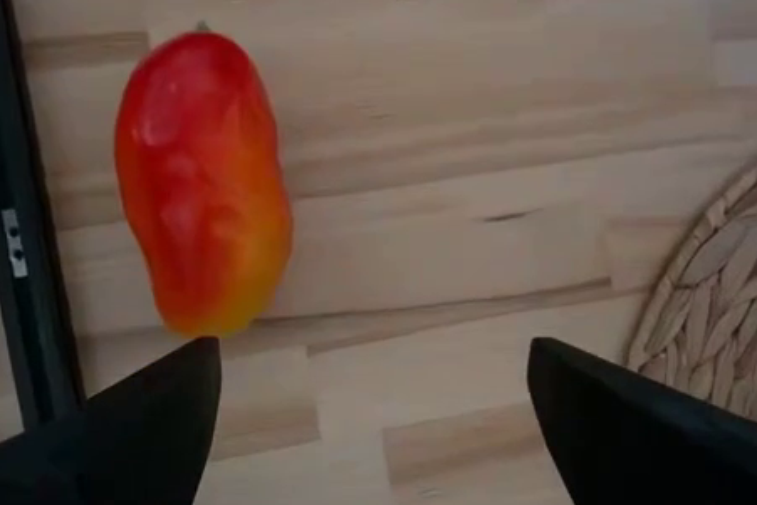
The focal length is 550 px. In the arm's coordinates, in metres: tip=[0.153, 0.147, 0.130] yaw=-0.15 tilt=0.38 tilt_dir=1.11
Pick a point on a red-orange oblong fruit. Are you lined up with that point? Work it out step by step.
Red-orange oblong fruit: pixel (203, 182)
Where the gripper would land: (319, 315)
Error right in the picture ~ -0.046 m
Error up in the picture ~ 0.052 m
Picture right, in the arm's axes = (cos(yaw), sin(yaw)) = (cos(-0.15), sin(-0.15)) = (0.989, -0.149)
Picture up, in the arm's axes = (-sin(yaw), cos(yaw)) = (0.149, 0.989)
Move = error right * picture right + error up * picture up = -0.046 * (0.989, -0.149) + 0.052 * (0.149, 0.989) = (-0.038, 0.058) m
New position = tip + move = (0.153, 0.147) + (-0.038, 0.058) = (0.115, 0.205) m
Distance to move = sqrt((-0.038)**2 + 0.058**2) = 0.069 m
Lined up (within 0.02 m)? 0.069 >= 0.02, so no
